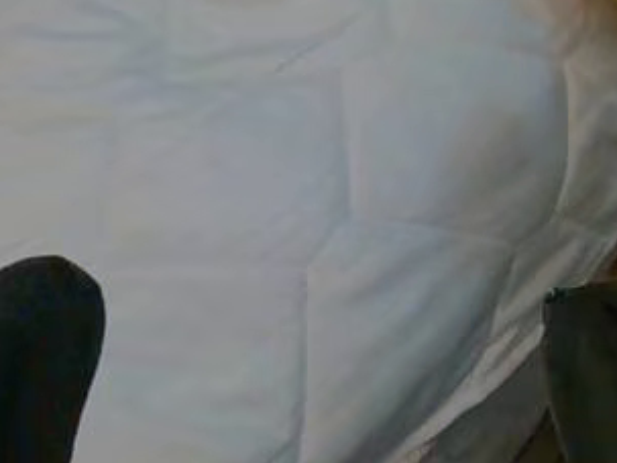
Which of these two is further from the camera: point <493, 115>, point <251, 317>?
point <493, 115>
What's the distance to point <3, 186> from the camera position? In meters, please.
0.408 m
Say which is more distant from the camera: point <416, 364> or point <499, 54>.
point <499, 54>
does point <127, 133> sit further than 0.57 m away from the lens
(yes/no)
no
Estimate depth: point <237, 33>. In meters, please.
0.453 m
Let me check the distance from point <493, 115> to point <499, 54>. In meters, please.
0.039 m
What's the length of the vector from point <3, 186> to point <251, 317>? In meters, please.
0.148 m
